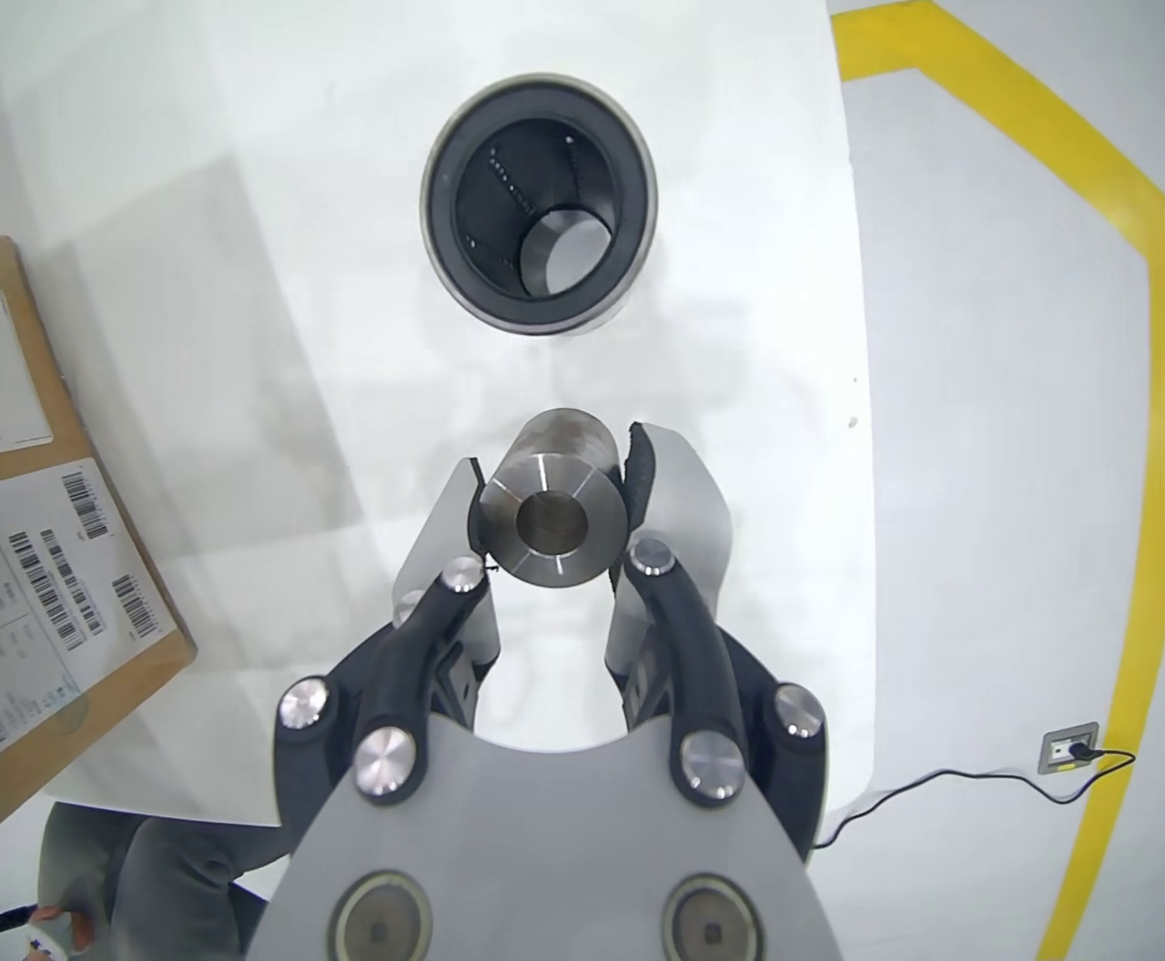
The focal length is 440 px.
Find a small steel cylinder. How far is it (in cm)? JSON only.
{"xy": [554, 525], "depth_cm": 10.7}
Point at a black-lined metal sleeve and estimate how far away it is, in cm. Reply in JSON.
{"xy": [473, 227], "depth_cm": 10.5}
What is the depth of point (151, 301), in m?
0.18
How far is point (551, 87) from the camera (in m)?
0.08
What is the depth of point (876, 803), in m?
0.88
